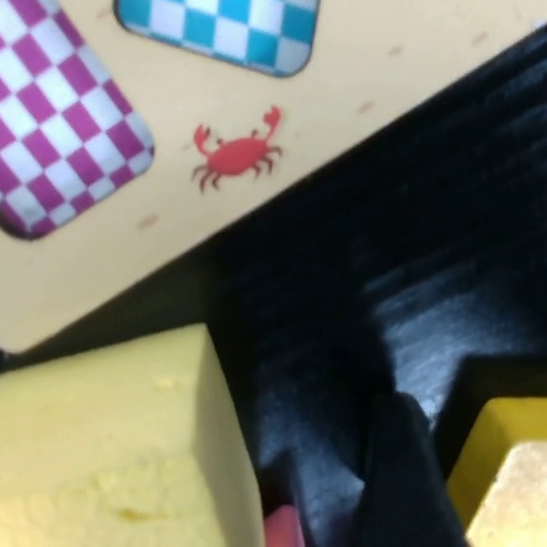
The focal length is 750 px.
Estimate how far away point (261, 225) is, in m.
0.111
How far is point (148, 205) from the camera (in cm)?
10.3
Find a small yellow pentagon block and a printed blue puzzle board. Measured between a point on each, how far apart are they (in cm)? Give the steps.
Small yellow pentagon block: at (106, 448), depth ≈ 8.8 cm
Printed blue puzzle board: at (245, 11), depth ≈ 9.7 cm
Offset in the image plane ≈ 5.6 cm
Depth offset = 9.7 − 8.8 = 0.9 cm
Distance = √(offset in the image plane² + depth offset²) = √(5.6² + 0.9²) = 5.7 cm
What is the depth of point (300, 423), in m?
0.123
